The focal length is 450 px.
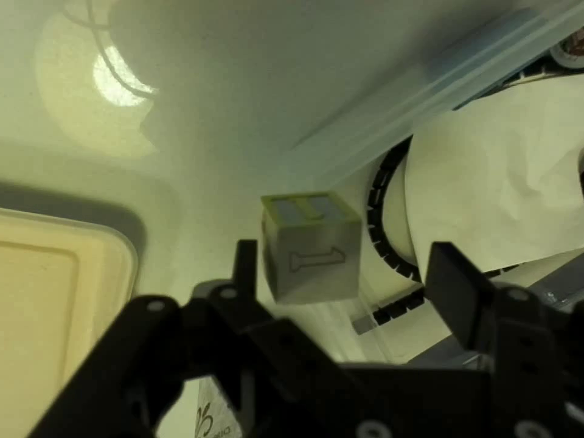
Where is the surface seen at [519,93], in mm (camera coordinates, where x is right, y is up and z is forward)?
(138, 77, 283)

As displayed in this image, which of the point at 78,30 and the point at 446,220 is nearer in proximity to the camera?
the point at 78,30

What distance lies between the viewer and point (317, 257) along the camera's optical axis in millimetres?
149

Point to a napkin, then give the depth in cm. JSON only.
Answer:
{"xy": [500, 170], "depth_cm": 29.7}

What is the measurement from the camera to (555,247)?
0.312m

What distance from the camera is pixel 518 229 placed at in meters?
0.307

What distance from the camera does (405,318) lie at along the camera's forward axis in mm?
344

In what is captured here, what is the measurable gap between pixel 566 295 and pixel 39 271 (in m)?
0.396

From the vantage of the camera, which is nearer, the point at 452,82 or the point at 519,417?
the point at 519,417

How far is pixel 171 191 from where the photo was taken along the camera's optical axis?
10.78 inches

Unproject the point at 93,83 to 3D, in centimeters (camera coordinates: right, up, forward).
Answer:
(-10.9, 7.5, 23.9)

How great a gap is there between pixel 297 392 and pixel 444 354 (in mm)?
317

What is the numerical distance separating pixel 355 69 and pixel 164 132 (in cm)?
12.0

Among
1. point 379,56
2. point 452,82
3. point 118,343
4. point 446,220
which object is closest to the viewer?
point 118,343

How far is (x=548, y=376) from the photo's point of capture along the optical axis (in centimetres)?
8.8

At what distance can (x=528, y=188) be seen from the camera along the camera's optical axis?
30.2 centimetres

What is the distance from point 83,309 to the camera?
288 mm

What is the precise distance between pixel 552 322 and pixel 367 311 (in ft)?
0.702
